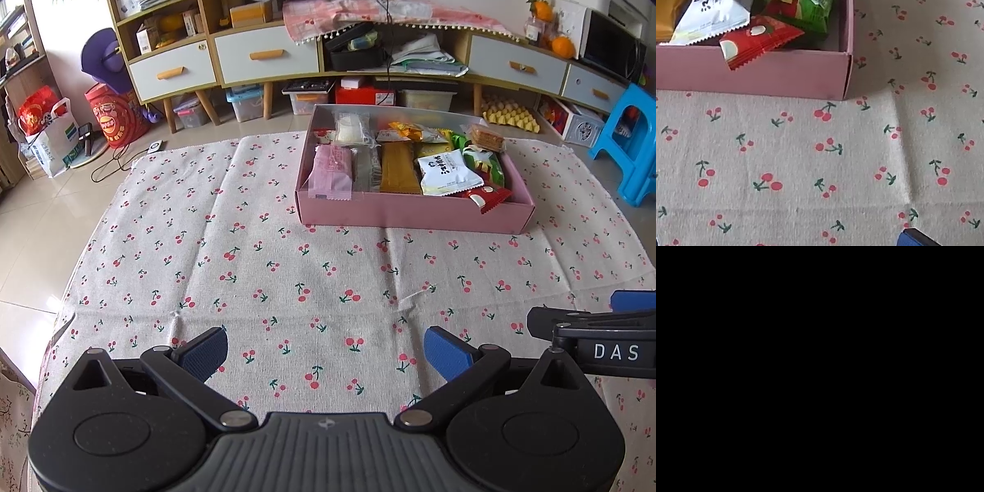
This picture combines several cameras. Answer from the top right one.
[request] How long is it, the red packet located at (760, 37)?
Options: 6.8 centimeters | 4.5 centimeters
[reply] 4.5 centimeters
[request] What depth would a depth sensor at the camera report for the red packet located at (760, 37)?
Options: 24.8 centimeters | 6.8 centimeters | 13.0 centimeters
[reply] 24.8 centimeters
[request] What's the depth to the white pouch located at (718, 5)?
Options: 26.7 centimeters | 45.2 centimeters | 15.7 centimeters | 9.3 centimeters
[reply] 26.7 centimeters
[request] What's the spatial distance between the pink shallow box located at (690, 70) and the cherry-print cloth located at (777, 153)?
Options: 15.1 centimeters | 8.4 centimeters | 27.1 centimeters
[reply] 8.4 centimeters
